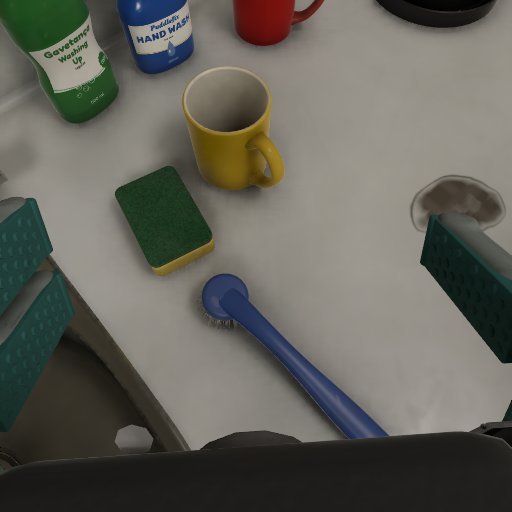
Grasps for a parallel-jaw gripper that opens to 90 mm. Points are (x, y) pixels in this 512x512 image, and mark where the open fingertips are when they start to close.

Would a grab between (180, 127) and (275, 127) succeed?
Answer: Yes

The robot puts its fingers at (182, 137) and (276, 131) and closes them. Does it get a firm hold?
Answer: Yes

